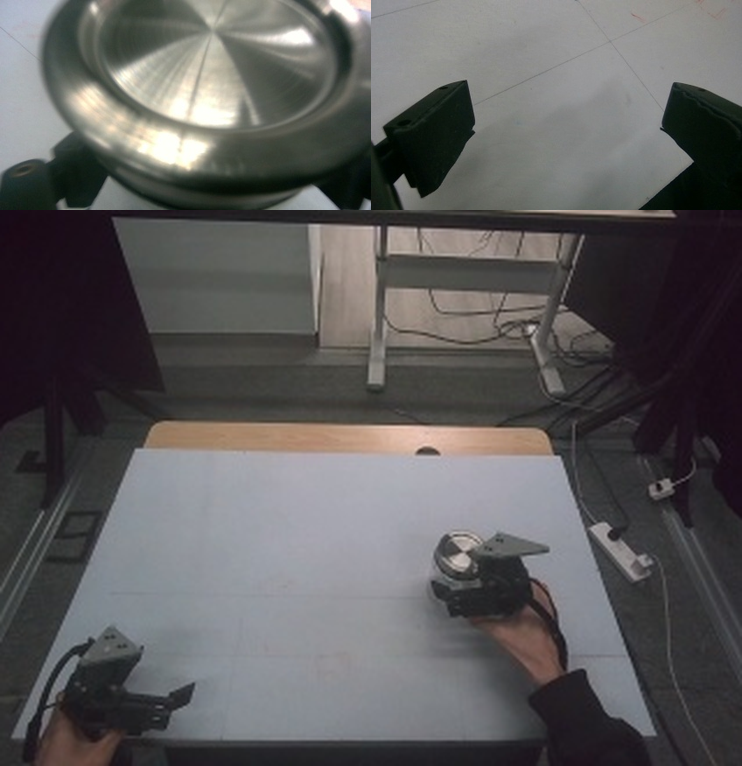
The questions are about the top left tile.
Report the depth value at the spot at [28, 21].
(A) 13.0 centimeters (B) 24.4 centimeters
(B)

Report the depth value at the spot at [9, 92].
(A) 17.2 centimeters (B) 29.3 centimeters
(A)

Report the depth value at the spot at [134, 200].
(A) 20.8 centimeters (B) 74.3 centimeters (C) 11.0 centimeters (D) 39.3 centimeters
(C)

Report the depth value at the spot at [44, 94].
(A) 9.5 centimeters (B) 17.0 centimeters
(B)

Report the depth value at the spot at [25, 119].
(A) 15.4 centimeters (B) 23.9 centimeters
(A)

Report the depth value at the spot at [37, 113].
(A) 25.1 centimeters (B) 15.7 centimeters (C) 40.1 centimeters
(B)

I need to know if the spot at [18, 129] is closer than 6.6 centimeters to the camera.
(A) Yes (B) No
(B)

